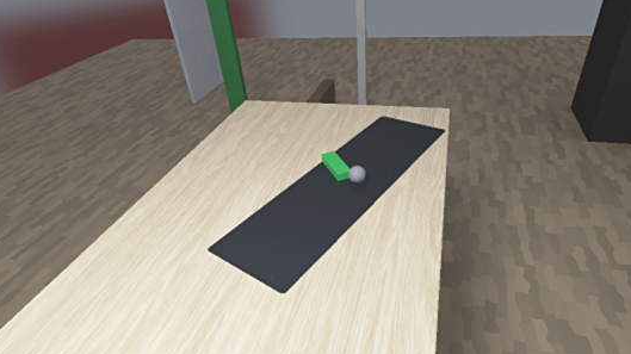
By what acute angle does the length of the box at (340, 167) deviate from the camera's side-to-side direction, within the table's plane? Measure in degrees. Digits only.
69
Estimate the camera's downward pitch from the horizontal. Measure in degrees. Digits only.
33
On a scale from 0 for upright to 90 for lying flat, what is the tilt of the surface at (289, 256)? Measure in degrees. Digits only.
90
